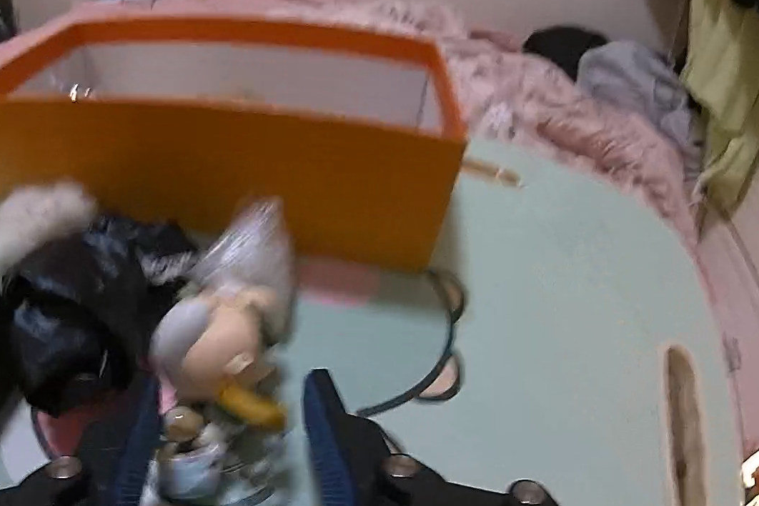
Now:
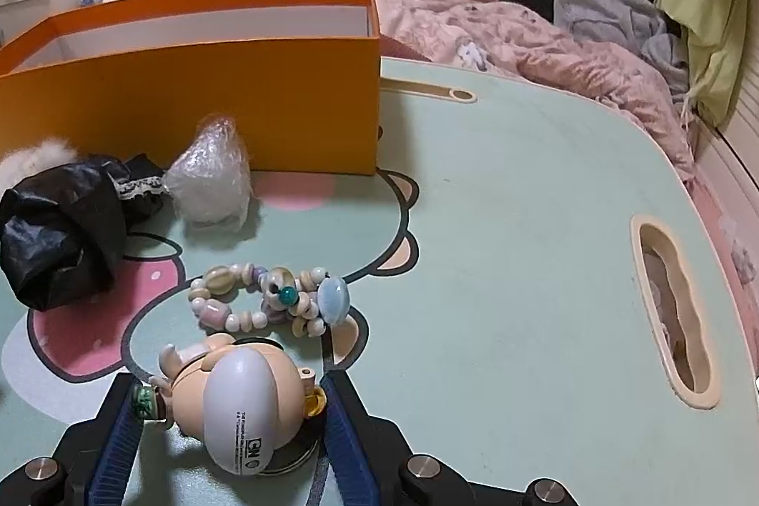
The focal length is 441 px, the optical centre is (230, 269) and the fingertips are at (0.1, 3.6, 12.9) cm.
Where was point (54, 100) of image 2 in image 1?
[73, 133]
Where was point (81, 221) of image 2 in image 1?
[106, 318]
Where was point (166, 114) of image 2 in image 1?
[203, 176]
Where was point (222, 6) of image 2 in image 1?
[263, 42]
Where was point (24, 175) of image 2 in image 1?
[37, 230]
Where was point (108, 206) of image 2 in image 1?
[135, 293]
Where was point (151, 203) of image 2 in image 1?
[182, 286]
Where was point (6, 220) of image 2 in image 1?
[16, 304]
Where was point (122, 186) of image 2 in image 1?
[151, 267]
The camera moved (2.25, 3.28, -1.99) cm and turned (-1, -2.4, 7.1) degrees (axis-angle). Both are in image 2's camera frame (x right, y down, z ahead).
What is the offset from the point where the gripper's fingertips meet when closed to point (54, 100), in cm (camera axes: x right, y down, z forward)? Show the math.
Match in image 1: (73, 133)
Lens distortion: too large to triangulate
Depth by eye ~ 19.7 cm
Right of the camera ~ -8.8 cm
Down from the camera ~ -8.5 cm
From the fingertips = (right, down, depth) - fingertips = (-8.8, -8.5, 19.7) - (0.1, 3.6, 12.9) = (-8.9, -12.1, 6.8) cm
Between the fingers? no
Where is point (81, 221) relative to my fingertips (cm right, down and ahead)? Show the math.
Match in image 1: (106, 318)
Lens distortion: small
Without the rotation = (106, 318) rotated by (1, 2.4, -7.1) degrees = (132, 323)
Disparity in y = 323 - 221 = 102 px
Pixels from centre = 323 - 269 = 54 px
Depth = (focal length * move down - pixels from centre * move ahead) / disparity = (441 * 3.28 - 54 * (-1.99)) / 102 = (1446.48 - (-107.46)) / 102 = 1553.94 / 102 = 15.2 cm
Right of the camera ~ -5.4 cm
Down from the camera ~ -1.7 cm
From the fingertips = (right, down, depth) - fingertips = (-5.4, -1.7, 15.2) - (0.1, 3.6, 12.9) = (-5.5, -5.3, 2.3) cm
Between the fingers? no
